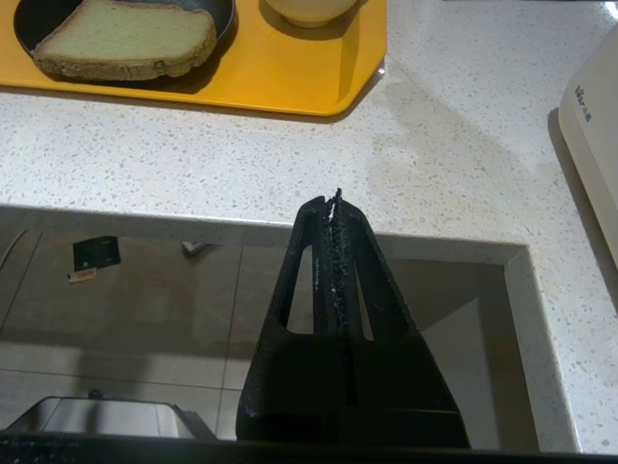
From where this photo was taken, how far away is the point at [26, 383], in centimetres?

100.9 centimetres

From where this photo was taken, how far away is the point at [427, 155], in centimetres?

35.0 centimetres

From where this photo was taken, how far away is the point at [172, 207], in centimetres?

30.4 centimetres

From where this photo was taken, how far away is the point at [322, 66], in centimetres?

38.7 centimetres

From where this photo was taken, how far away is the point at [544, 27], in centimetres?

43.9 centimetres

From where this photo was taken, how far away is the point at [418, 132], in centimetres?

36.3 centimetres

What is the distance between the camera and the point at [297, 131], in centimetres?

35.2 centimetres

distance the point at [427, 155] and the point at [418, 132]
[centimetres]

2.6 centimetres

